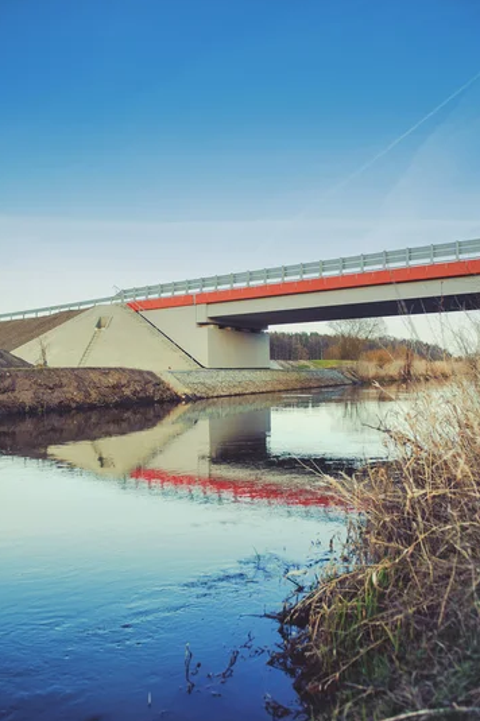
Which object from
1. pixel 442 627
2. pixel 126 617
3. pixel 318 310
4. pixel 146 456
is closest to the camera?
pixel 442 627

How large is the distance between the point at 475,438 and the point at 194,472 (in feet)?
28.1

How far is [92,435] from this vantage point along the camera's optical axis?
21236mm

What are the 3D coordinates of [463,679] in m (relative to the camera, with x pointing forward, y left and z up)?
(3.35, -1.13, -1.62)

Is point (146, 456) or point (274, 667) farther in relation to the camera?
point (146, 456)

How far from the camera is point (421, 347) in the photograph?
787 cm

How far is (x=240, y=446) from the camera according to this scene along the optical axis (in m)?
18.0

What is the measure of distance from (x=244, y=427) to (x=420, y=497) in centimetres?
1800

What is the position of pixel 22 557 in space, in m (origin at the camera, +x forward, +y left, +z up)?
(7.90, 2.63, -2.38)

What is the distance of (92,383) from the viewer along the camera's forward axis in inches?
1402

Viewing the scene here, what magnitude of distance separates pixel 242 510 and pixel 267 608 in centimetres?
406

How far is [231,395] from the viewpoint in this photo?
47646 millimetres

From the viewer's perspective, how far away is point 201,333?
50577 millimetres

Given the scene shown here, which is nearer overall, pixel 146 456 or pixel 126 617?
pixel 126 617

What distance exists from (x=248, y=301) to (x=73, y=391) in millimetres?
17195

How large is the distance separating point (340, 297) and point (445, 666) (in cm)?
3902

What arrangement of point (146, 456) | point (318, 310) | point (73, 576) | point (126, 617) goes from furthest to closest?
point (318, 310)
point (146, 456)
point (73, 576)
point (126, 617)

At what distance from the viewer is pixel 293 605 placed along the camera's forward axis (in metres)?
6.03

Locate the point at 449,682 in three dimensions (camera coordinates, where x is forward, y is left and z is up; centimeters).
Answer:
(335, -106, -164)

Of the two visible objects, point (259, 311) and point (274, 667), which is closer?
point (274, 667)

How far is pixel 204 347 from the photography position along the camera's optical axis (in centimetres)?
5046

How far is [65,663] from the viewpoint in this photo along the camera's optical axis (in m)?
5.10

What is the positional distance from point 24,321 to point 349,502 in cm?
7074
